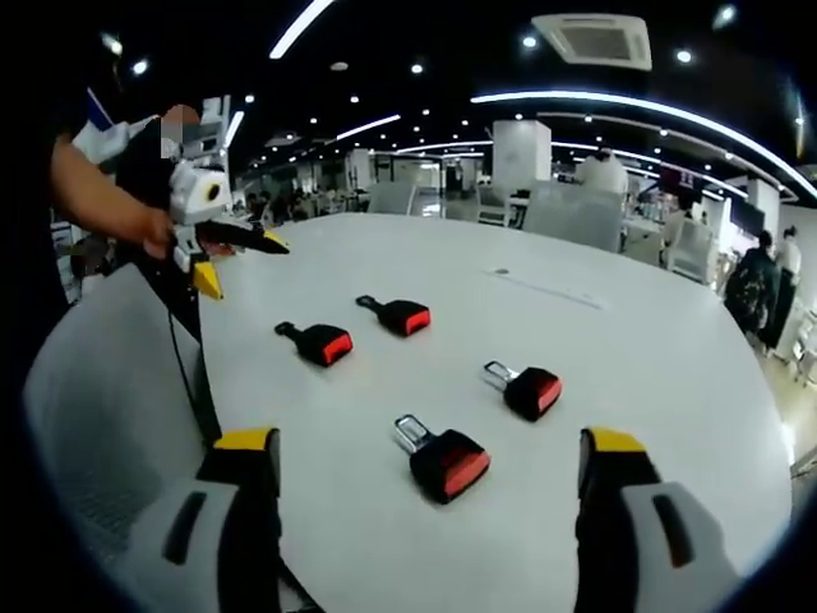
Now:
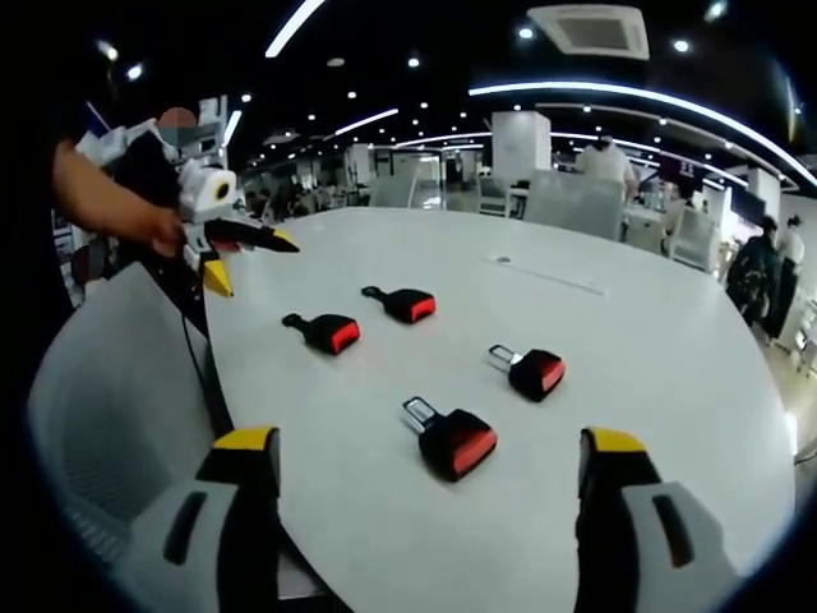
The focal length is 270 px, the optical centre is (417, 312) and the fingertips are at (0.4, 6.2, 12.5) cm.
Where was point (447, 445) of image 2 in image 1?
[439, 467]
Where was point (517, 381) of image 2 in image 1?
[512, 399]
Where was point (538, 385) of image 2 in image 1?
[533, 404]
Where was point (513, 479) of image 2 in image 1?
[505, 501]
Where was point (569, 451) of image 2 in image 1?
[566, 470]
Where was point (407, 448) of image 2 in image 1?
[399, 468]
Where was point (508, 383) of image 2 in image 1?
[503, 402]
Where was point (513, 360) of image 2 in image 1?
[509, 378]
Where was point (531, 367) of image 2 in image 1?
[527, 386]
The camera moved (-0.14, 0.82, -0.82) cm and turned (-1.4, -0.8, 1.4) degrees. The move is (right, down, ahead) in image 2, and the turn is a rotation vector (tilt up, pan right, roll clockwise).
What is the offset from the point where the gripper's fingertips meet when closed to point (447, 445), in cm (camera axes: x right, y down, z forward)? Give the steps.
Match in image 1: (439, 467)
Lens distortion: too large to triangulate
Depth by eye ≈ 18.0 cm
Right of the camera ≈ 2.2 cm
Down from the camera ≈ 9.8 cm
From the fingertips = (right, down, depth) − fingertips = (2.2, 9.8, 18.0) − (0.4, 6.2, 12.5) = (1.8, 3.6, 5.5) cm
Between the fingers? no
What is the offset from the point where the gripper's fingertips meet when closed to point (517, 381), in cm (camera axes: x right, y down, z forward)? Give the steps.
Match in image 1: (512, 399)
Lens distortion: small
With the camera's turn undone = (512, 399) rotated by (1.4, 0.8, -1.4) degrees = (518, 390)
Disparity in y = 390 − 381 = 9 px, too small to triangulate
Depth by eye ≈ 25.2 cm
Right of the camera ≈ 10.1 cm
Down from the camera ≈ 7.0 cm
From the fingertips = (right, down, depth) − fingertips = (10.1, 7.0, 25.2) − (0.4, 6.2, 12.5) = (9.7, 0.8, 12.7) cm
Between the fingers? no
